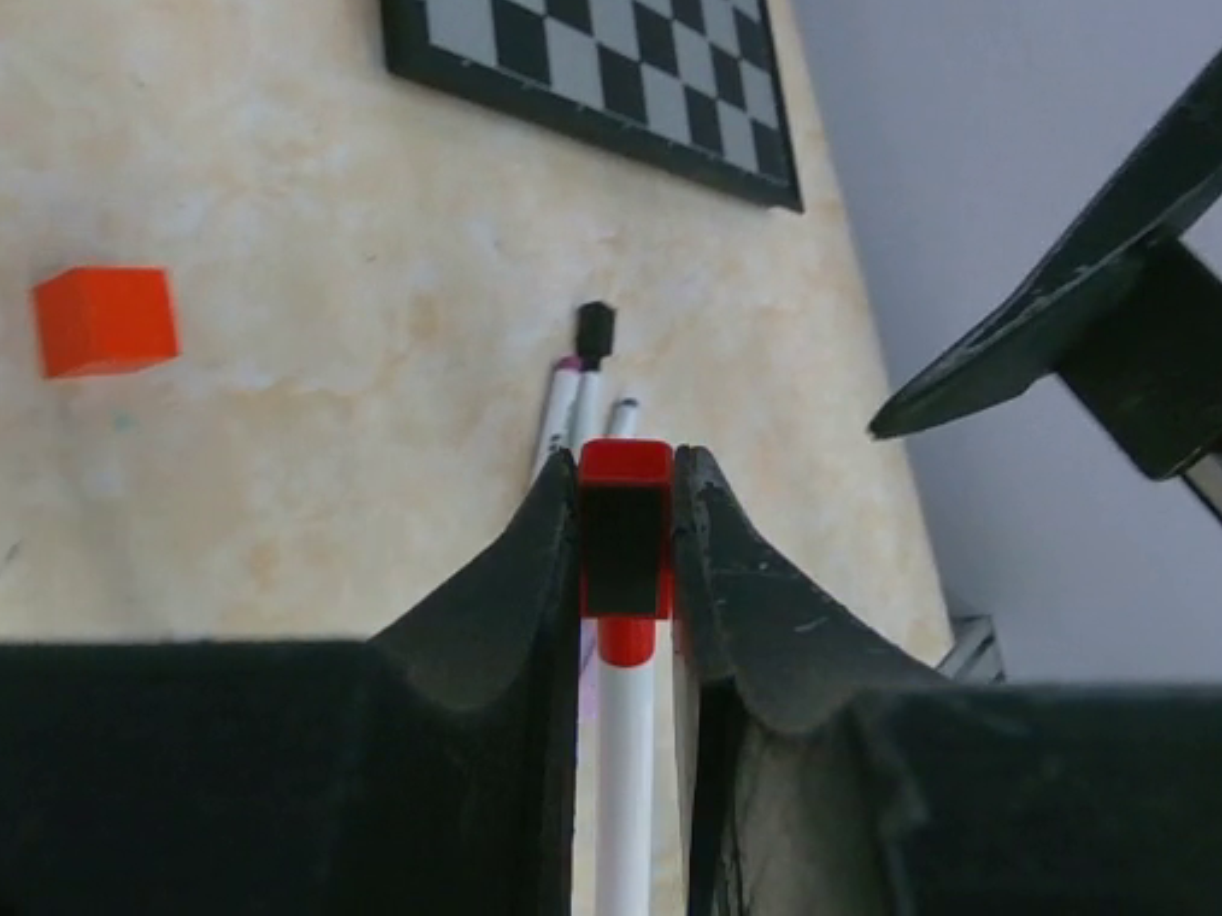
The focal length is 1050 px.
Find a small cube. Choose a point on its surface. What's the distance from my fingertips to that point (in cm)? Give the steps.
Where the fingertips would meet: pixel (634, 473), depth ≈ 14.9 cm
Small cube: pixel (102, 307), depth ≈ 26.5 cm
Forward = object depth - fingertip depth = 26.5 - 14.9 = 11.6 cm
Right of the fingertips ≈ -13.6 cm
Down from the fingertips ≈ -2.7 cm
Straight-line distance = √(forward² + right² + down²) = √(11.6² + (-13.6)² + (-2.7)²) = 18.1 cm
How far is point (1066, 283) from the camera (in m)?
0.24
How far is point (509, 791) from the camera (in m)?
0.05
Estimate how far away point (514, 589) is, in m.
0.09
